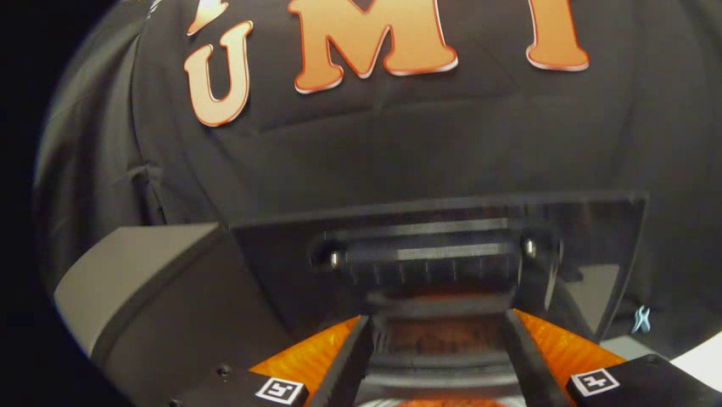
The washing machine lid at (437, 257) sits 21.3 centimetres from the camera.
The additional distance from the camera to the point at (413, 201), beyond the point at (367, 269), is 42.3 centimetres.
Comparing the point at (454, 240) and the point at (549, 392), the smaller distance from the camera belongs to the point at (549, 392).
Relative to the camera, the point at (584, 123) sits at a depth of 45.4 centimetres.
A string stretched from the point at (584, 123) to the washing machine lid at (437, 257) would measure 57.5 centimetres.
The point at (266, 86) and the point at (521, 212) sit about 68.6 centimetres from each other.
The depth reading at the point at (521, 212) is 18.7 centimetres.
